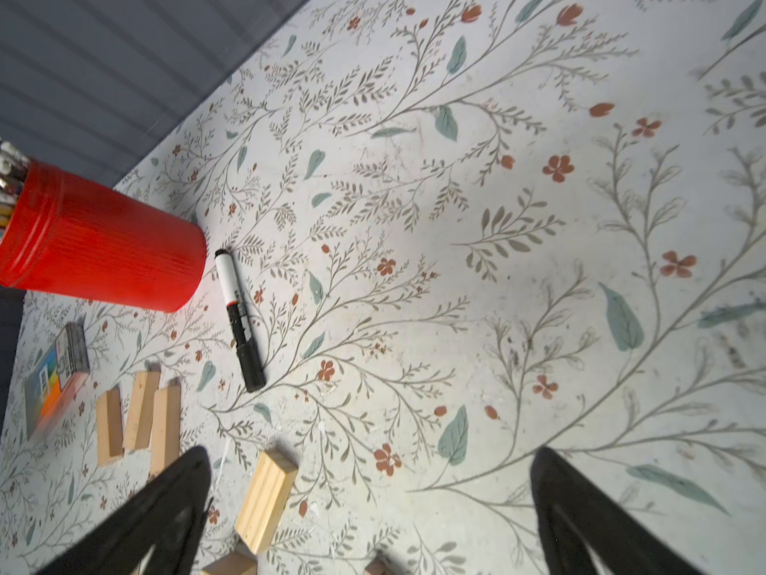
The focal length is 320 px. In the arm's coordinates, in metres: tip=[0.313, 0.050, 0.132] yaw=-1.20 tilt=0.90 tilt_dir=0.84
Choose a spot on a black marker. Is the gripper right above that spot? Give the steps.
Black marker: at (252, 368)
Where the gripper would land: (467, 425)
Offset right in the image ≈ -0.180 m
Offset up in the image ≈ 0.038 m
Image right, in the arm's axes = (cos(yaw), sin(yaw)) = (cos(-1.20), sin(-1.20)) = (0.362, -0.932)
Image up, in the arm's axes = (-sin(yaw), cos(yaw)) = (0.932, 0.362)
Move = offset right * image right + offset up * image up = -0.180 * (0.362, -0.932) + 0.038 * (0.932, 0.362) = (-0.030, 0.182) m
Target = tip + move = (0.313, 0.050) + (-0.030, 0.182) = (0.283, 0.232) m
Length of the move = sqrt((-0.030)^2 + 0.182^2) = 0.184 m
Lined up (within 0.02 m)? 0.184 >= 0.02, so no
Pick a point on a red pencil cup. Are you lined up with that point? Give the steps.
Red pencil cup: at (89, 244)
Where the gripper would land: (467, 425)
Offset right in the image ≈ -0.285 m
Offset up in the image ≈ 0.133 m
Image right, in the arm's axes = (cos(yaw), sin(yaw)) = (cos(-1.20), sin(-1.20)) = (0.362, -0.932)
Image up, in the arm's axes = (-sin(yaw), cos(yaw)) = (0.932, 0.362)
Move = offset right * image right + offset up * image up = -0.285 * (0.362, -0.932) + 0.133 * (0.932, 0.362) = (0.021, 0.314) m
Target = tip + move = (0.313, 0.050) + (0.021, 0.314) = (0.334, 0.364) m
Length of the move = sqrt(0.021^2 + 0.314^2) = 0.315 m
Lined up (within 0.02 m)? 0.315 >= 0.02, so no
